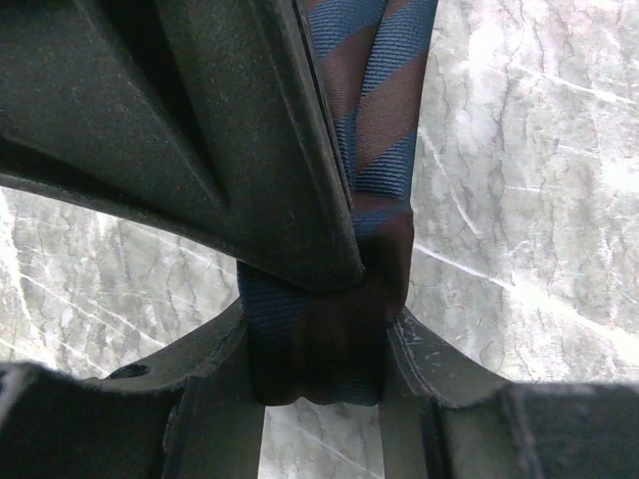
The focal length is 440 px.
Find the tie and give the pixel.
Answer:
(377, 106)

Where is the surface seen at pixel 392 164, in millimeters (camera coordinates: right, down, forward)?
(25, -25, 149)

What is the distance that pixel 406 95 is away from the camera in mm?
153

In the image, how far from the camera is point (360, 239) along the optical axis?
127mm

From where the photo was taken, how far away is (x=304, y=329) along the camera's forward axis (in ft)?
0.379

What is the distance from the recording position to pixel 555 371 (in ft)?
0.465

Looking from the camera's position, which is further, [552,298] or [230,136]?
[552,298]

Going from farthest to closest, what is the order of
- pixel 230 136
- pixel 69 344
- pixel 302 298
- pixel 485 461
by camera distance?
pixel 69 344, pixel 302 298, pixel 230 136, pixel 485 461

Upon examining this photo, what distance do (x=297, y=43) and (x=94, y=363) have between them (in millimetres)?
150

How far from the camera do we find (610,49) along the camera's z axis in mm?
151

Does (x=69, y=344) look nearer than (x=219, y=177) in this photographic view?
No

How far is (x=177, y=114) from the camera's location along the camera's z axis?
78 mm

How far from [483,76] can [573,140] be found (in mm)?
39

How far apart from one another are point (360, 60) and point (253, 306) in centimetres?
9.4

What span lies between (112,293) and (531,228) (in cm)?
15.4

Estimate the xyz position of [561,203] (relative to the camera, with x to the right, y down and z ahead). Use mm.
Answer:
(84, -12, 147)

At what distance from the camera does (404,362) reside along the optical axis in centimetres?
8.6

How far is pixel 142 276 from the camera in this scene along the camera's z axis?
0.169 m
